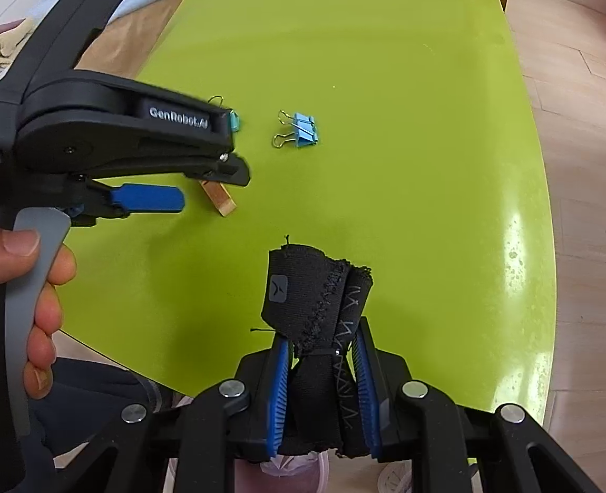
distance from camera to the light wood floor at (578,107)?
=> Roughly 0.580m
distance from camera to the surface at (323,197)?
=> Roughly 0.210m
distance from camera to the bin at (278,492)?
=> Roughly 0.392m
